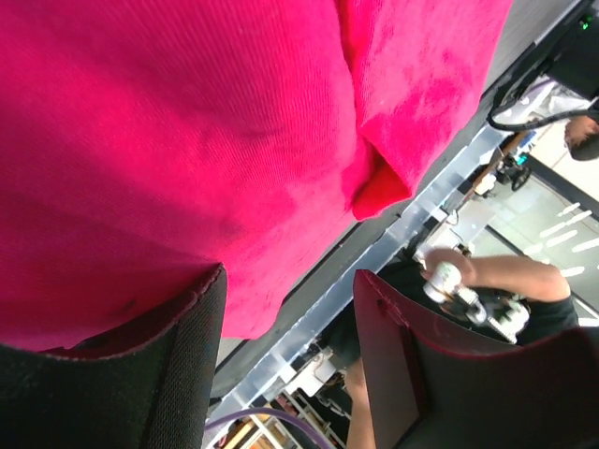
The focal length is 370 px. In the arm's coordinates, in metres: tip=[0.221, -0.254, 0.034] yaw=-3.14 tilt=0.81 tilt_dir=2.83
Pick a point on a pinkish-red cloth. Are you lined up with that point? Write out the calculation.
Pinkish-red cloth: at (182, 136)
Spot straight below the gripper: (261, 242)
Gap right in the image ~ -0.013 m
Gap up in the image ~ 0.072 m
Image right, in the arm's axes = (cos(yaw), sin(yaw)) = (cos(-3.14), sin(-3.14)) = (-1.000, -0.002)
Image up, in the arm's axes = (-sin(yaw), cos(yaw)) = (0.002, -1.000)
Move = gap right * image right + gap up * image up = -0.013 * (-1.000, -0.002) + 0.072 * (0.002, -1.000) = (0.013, -0.072) m
Target = tip + move = (0.221, -0.254) + (0.013, -0.072) = (0.234, -0.326) m
Length of the move = sqrt(0.013**2 + (-0.072)**2) = 0.073 m
Lined up (within 0.02 m)? 0.073 >= 0.02, so no
